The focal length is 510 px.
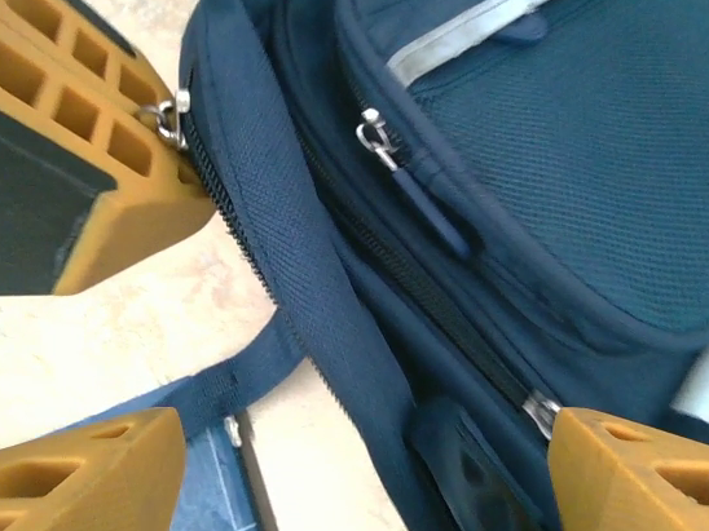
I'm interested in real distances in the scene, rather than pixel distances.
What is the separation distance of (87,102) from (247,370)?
15.0 centimetres

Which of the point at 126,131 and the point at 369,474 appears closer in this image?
the point at 126,131

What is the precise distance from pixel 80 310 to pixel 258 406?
106mm

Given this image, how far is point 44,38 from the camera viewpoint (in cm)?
9.7

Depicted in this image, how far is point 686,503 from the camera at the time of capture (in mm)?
61

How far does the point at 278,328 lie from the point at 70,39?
0.144 meters

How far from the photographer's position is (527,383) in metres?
0.141

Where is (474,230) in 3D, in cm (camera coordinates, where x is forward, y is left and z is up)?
(13.3, -3.1, 0.9)

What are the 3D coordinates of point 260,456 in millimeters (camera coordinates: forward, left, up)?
(226, 41, -84)

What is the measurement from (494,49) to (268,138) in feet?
0.276

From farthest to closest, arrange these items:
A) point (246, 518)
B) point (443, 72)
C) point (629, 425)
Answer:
point (246, 518), point (443, 72), point (629, 425)

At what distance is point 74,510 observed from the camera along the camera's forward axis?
0.208ft

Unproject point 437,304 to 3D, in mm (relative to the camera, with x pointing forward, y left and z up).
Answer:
(144, -24, -11)

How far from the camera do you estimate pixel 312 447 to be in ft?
0.735

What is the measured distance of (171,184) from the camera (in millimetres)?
109

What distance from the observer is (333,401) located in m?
0.229

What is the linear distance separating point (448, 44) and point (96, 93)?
9.2cm

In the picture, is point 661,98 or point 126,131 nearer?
point 126,131

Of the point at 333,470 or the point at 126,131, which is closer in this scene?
the point at 126,131

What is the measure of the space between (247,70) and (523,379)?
0.107 metres

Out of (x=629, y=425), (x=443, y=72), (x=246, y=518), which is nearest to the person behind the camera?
(x=629, y=425)

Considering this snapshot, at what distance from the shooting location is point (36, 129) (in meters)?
0.086

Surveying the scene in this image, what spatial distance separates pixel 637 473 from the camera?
0.222 feet
